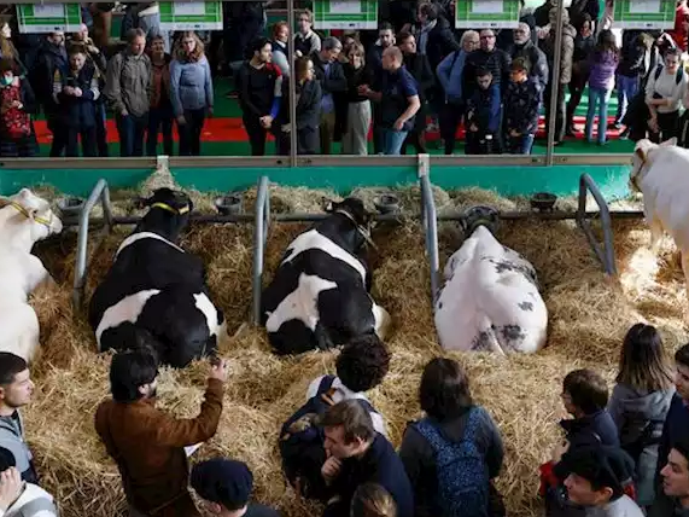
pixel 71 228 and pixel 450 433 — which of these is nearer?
pixel 450 433

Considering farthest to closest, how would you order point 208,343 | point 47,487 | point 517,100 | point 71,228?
point 517,100
point 71,228
point 208,343
point 47,487

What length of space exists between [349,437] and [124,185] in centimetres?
533

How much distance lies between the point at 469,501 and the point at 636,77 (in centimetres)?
846

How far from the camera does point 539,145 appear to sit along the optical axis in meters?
11.6

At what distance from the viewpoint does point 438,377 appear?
4316 mm

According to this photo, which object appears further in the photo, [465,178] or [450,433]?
[465,178]

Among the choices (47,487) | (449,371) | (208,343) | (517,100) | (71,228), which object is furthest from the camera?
(517,100)

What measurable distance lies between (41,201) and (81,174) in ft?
3.02

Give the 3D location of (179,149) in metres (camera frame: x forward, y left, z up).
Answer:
(11.18, 1.72, 1.14)

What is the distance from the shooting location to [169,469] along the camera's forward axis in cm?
447

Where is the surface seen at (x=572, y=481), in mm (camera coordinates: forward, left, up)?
(3677, -772, -753)

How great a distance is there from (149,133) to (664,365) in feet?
23.0

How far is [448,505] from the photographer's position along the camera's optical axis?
4461mm

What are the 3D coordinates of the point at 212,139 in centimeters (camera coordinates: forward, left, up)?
(1246, 152, 138)

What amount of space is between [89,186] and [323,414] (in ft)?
17.0

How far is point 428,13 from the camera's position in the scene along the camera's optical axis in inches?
473

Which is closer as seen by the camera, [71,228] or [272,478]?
[272,478]

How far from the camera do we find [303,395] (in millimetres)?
6149

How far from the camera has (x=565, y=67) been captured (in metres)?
11.3

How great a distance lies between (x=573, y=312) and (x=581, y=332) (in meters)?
0.27

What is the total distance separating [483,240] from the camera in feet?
24.6

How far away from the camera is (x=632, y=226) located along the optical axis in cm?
839
